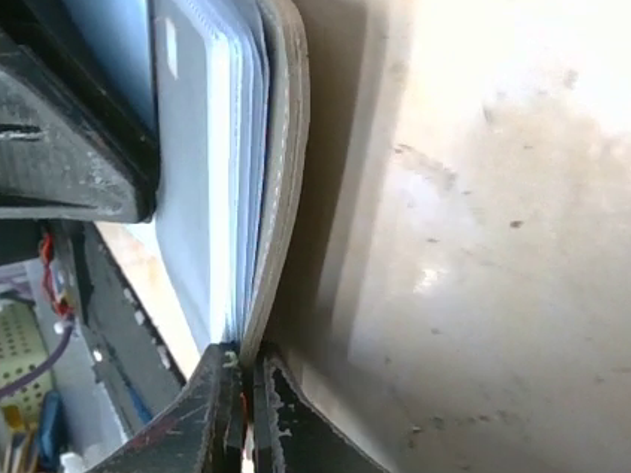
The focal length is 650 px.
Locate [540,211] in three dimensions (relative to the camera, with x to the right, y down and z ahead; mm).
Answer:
(27, -3, 79)

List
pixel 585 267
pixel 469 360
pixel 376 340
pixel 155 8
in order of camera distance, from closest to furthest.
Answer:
pixel 585 267 → pixel 469 360 → pixel 376 340 → pixel 155 8

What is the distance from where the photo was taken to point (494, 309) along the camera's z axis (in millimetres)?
90

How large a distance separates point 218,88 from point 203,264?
0.146ft

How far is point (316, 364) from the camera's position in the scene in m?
0.14

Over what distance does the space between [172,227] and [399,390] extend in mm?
79

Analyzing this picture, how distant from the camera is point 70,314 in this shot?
19.12 inches

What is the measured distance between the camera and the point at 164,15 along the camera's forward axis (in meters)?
0.14

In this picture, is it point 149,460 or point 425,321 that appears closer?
point 149,460

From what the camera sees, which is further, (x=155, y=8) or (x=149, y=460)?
(x=155, y=8)

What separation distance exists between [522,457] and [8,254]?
0.40 meters

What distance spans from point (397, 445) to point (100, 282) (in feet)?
0.88

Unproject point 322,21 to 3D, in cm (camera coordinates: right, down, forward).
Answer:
(0.1, -3.6, 11.1)

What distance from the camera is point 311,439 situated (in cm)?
8.8

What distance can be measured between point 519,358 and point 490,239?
1.6 centimetres

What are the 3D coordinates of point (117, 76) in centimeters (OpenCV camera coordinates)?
(-5.5, -4.4, 17.7)

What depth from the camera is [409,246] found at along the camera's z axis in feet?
0.34

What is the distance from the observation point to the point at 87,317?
0.39m

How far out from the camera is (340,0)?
10.5 centimetres

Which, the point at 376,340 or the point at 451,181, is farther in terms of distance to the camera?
the point at 376,340

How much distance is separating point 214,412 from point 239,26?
63 millimetres

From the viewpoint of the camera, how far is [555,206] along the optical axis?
77 mm

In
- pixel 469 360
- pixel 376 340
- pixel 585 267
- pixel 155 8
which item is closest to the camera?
pixel 585 267
